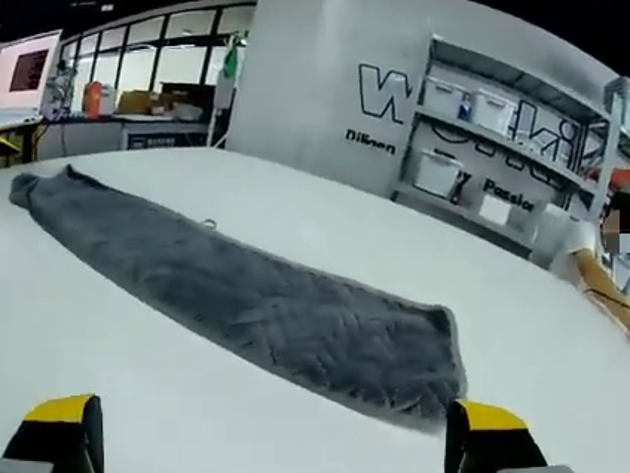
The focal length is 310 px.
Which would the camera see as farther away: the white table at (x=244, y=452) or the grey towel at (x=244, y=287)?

grey towel

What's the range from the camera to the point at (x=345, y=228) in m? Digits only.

0.63

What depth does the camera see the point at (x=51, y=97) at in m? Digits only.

2.65

